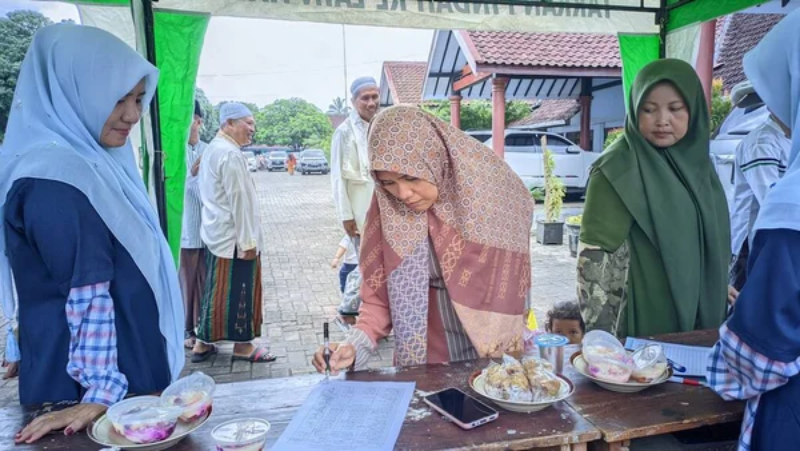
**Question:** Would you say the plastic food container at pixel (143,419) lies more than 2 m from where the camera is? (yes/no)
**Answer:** No

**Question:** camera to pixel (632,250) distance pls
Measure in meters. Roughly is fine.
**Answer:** Around 1.8 m

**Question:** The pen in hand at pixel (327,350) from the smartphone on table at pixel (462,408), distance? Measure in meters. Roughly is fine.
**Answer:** Around 0.4 m

